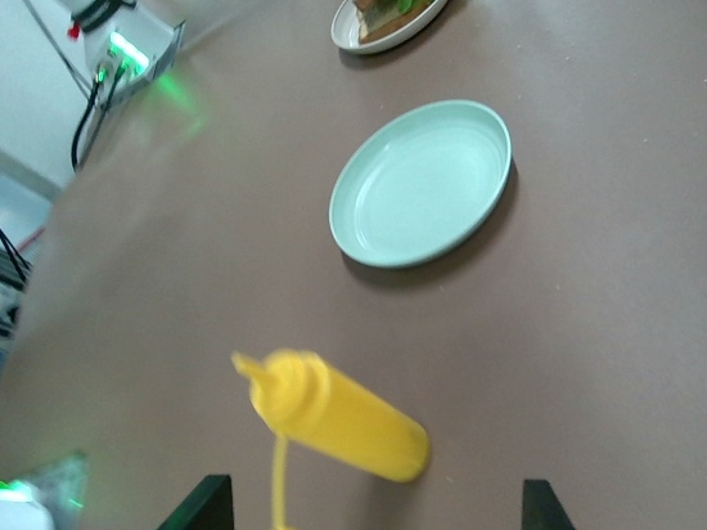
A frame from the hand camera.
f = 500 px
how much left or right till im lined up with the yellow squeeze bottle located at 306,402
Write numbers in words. Left: forty-seven millimetres.
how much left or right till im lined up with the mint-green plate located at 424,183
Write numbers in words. Right: twenty-five millimetres.
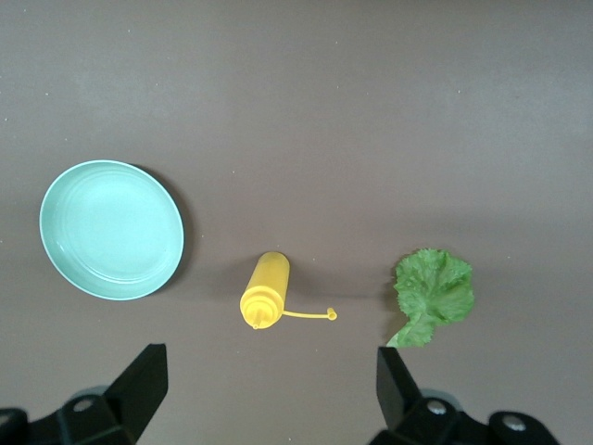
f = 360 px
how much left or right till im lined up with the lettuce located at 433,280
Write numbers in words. Right: two hundred seven millimetres.
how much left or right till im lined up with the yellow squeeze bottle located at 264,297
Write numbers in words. Left: twenty-three millimetres.
